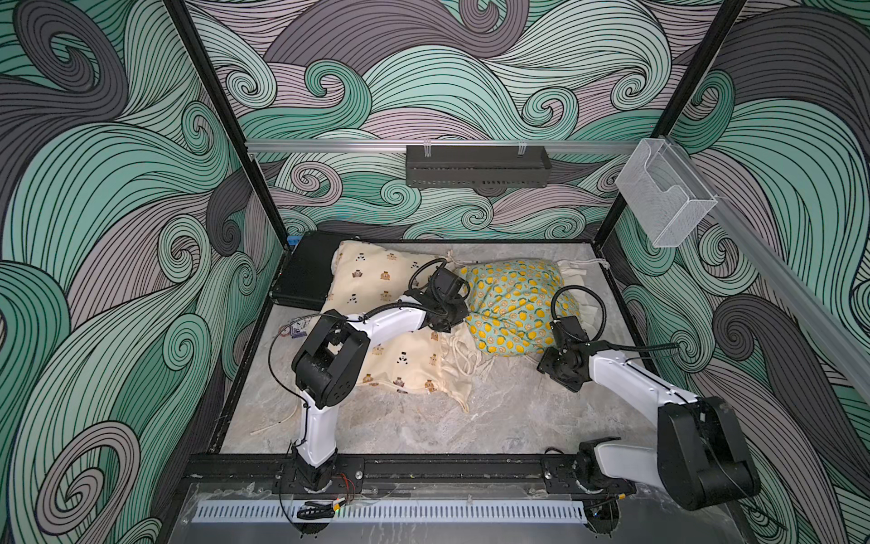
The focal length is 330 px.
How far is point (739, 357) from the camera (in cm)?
72.2
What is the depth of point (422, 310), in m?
0.657
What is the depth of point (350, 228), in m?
1.245
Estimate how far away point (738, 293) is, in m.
0.723
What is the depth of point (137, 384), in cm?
64.5
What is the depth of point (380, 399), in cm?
86.4
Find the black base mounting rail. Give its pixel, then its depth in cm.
(387, 474), 76.2 cm
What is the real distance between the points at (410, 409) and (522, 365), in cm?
33.3
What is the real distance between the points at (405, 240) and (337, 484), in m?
0.814
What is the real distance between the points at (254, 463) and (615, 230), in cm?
130.5
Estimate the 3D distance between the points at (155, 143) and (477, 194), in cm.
86.6
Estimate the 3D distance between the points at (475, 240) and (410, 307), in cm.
69.8
